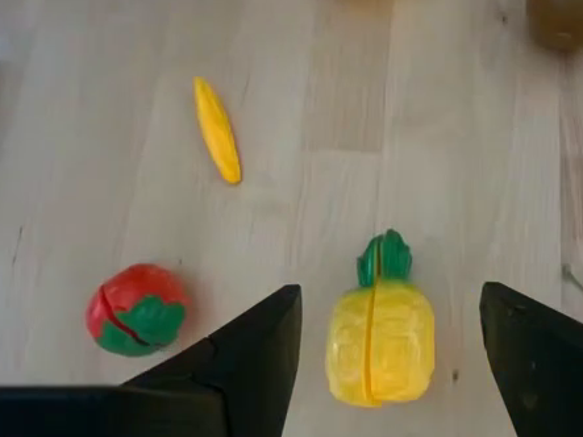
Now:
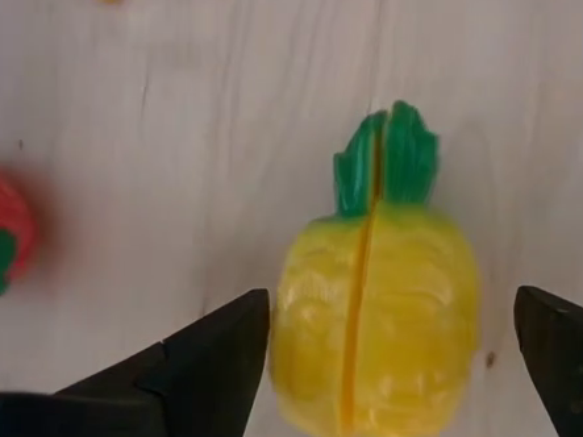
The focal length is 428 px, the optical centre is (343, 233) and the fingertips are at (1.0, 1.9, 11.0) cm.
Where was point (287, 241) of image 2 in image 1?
[332, 302]
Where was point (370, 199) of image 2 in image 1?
[375, 277]
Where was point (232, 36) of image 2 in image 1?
[298, 201]
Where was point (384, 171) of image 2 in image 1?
[382, 263]
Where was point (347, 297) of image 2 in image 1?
[365, 323]
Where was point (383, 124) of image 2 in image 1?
[381, 241]
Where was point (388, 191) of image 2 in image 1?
[384, 272]
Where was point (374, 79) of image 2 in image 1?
[375, 220]
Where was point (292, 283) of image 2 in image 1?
[338, 320]
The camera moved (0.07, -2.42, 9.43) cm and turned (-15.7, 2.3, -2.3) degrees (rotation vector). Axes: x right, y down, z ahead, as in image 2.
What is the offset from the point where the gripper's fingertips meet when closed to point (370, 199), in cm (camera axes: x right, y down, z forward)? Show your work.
Match in image 1: (375, 277)
Lens distortion: small
Corrected for the turn = (375, 277) rotated by (15.7, -2.3, 2.3) degrees = (358, 160)
Parallax in y = 160 - 199 = -39 px
Pixels from centre = 160 - 233 = -73 px
Depth = (focal length * move down - pixels from centre * move ahead) / parallax = (428 * (-2.42) - (-73) * 9.43) / (-39) = (-1035.76 - (-688.39)) / (-39) = -347.37 / (-39) = 8.9 cm
Right of the camera = (x - centre x) * depth / focal length = (370 - 343) * 8.9 / 428 = 0.6 cm
Down from the camera = (y - centre y) * depth / focal length = (199 - 233) * 8.9 / 428 = -0.7 cm
Offset = (right, down, depth) - fingertips = (0.6, -0.7, 8.9) - (1.0, 1.9, 11.0) = (-0.4, -2.6, -2.1) cm
Between the fingers? no
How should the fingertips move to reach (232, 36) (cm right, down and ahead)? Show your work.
Match in image 1: (298, 201)
Lens distortion: small
Corrected for the turn = (298, 201) rotated by (15.7, -2.3, 2.3) degrees = (281, 75)
Parallax in x = 281 - 232 = 49 px
Pixels from centre = 281 - 343 = -62 px
Depth = (focal length * move right - pixels from centre * move ahead) / parallax = (428 * 0.07 - (-62) * 9.43) / 49 = (29.96 - (-584.66)) / 49 = 614.62 / 49 = 12.5 cm
Right of the camera = (x - centre x) * depth / focal length = (232 - 343) * 12.5 / 428 = -3.2 cm
Down from the camera = (y - centre y) * depth / focal length = (36 - 233) * 12.5 / 428 = -5.8 cm
Offset = (right, down, depth) - fingertips = (-3.2, -5.8, 12.5) - (1.0, 1.9, 11.0) = (-4.2, -7.7, 1.5) cm
Between the fingers? no
